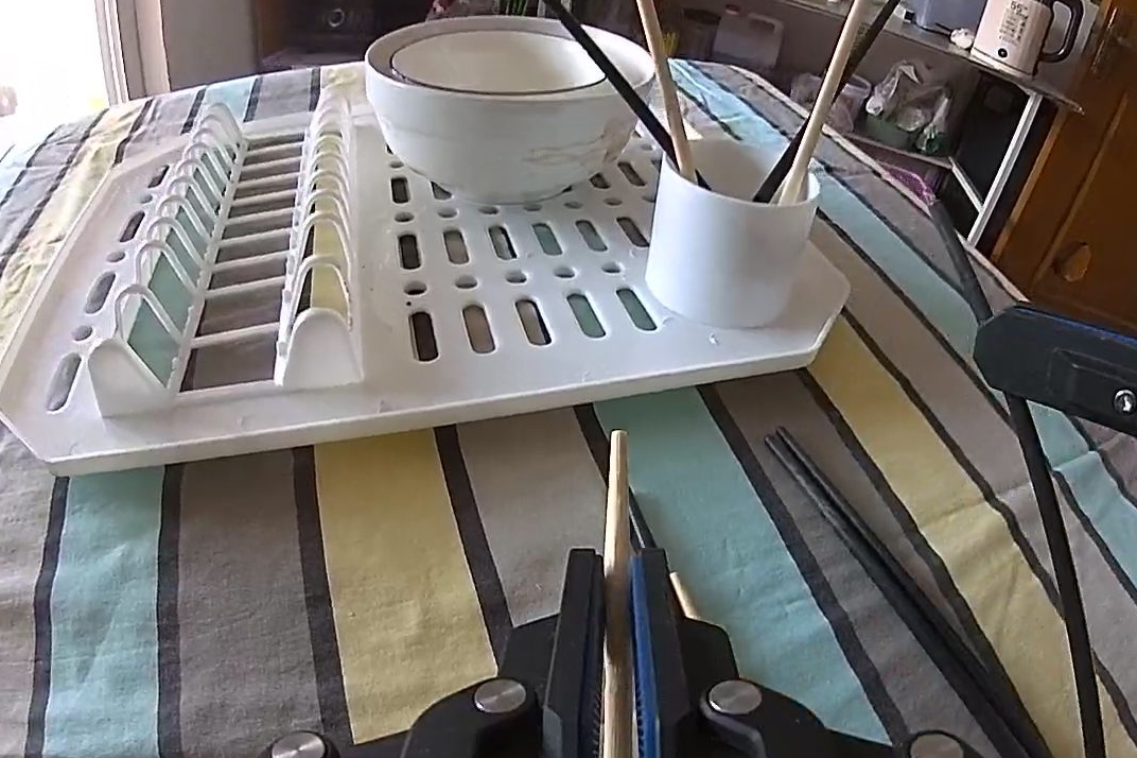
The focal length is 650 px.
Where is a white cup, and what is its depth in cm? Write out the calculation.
Location: (726, 252)
Edge pixels: (654, 221), (805, 244)
Span in the image = √((805 − 654)² + (244 − 221)²) = 153 px
Physical span ≈ 6.4 cm
Distance from the camera = focal length × physical span ÷ span in the image = 650 × 6.4 ÷ 153 = 27.2 cm
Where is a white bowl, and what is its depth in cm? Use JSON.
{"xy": [496, 108], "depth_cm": 26.2}
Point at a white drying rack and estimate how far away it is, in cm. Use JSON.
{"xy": [260, 286], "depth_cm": 25.8}
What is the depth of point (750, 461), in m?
0.242
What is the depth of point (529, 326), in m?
0.268
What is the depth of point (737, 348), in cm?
26.8
